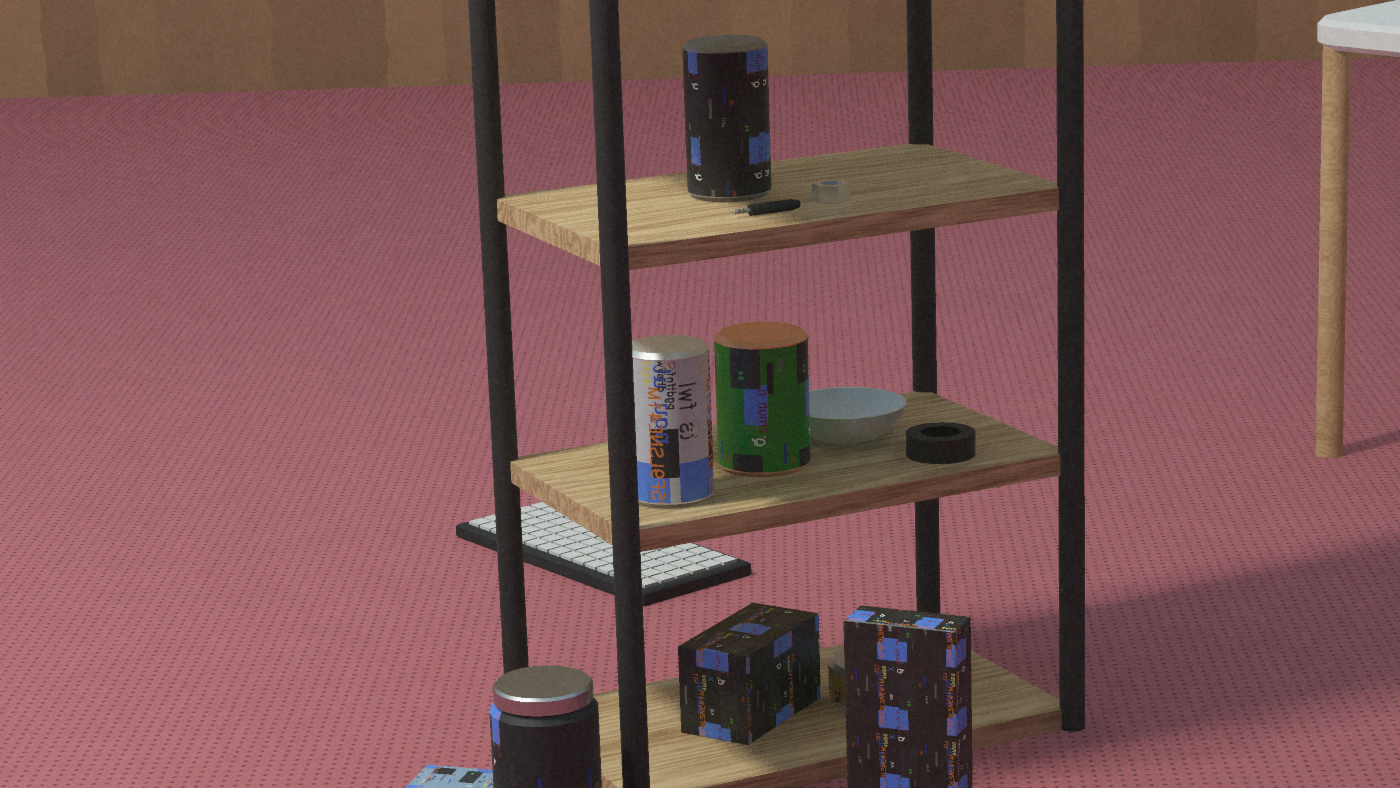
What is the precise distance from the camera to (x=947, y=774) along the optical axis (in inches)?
92.68

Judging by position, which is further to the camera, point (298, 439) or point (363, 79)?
point (363, 79)

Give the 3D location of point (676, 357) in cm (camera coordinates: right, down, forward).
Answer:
(-1.8, -2.8, 237.3)

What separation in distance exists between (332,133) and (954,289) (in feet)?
5.326

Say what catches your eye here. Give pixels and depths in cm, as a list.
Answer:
- can (762, 399): 245.7 cm
- nut (831, 191): 242.4 cm

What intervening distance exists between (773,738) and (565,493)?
0.878 ft

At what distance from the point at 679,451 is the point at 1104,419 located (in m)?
1.172

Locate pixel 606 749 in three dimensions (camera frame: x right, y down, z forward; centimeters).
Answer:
(-7.5, 28.4, 251.5)

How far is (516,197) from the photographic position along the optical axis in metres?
2.491

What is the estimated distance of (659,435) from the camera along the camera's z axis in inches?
94.00

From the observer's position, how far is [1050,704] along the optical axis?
257.8 cm

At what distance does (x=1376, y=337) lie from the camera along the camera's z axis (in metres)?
3.778

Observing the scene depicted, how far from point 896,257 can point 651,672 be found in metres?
1.642

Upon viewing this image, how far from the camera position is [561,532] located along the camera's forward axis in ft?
10.100

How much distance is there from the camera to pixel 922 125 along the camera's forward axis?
2647mm

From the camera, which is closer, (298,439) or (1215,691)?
(1215,691)

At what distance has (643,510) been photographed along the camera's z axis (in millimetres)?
2403

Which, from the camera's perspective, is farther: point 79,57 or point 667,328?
point 79,57
